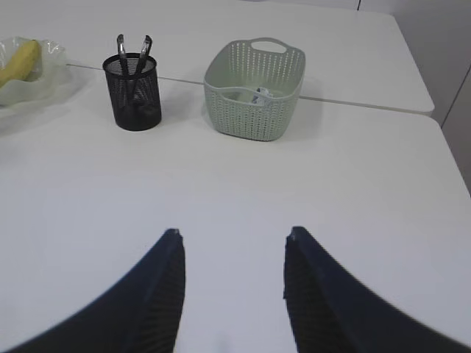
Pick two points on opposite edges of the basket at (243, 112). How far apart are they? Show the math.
Real size ≈ 15.9 cm
Opposite edges: (205, 76), (297, 97)
Apparent size = √((297 - 205)² + (97 - 76)²) = 94 px
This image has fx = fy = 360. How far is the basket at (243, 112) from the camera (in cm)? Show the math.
Depth = focal length × real size / apparent size = 360 × 15.9 / 94 = 60.9 cm
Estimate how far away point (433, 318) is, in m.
0.38
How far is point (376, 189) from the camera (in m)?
0.53
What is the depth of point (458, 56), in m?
1.16
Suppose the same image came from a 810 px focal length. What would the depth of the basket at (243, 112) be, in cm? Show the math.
Depth = focal length × real size / apparent size = 810 × 15.9 / 94 = 137.0 cm
